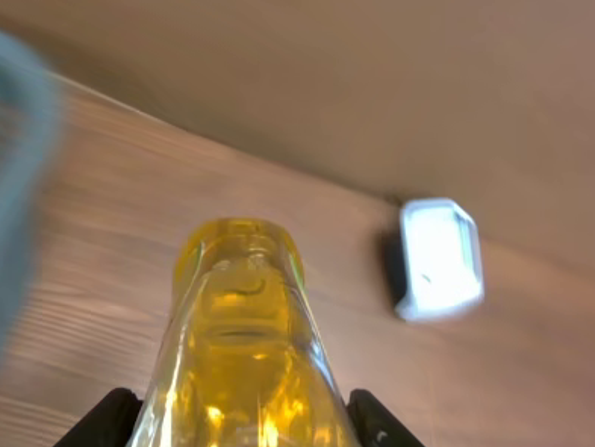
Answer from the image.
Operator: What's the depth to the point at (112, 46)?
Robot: 57.9 cm.
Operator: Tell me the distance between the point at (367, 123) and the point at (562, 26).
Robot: 21.1 cm.
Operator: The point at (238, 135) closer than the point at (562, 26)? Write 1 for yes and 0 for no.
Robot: 0
